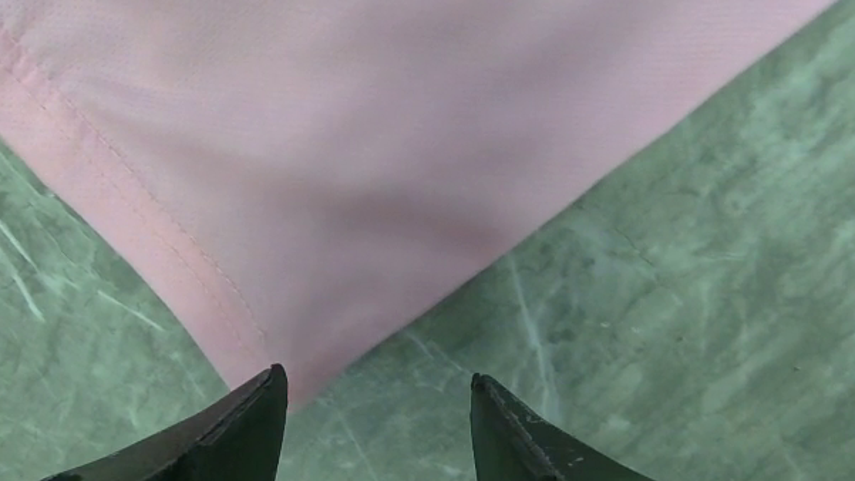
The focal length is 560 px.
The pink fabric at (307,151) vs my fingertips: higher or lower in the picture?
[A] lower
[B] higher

B

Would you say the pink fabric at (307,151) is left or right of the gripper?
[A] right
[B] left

B

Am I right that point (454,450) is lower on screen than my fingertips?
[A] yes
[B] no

A

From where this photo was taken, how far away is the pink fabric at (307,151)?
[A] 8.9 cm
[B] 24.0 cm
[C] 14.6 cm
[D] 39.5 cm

C

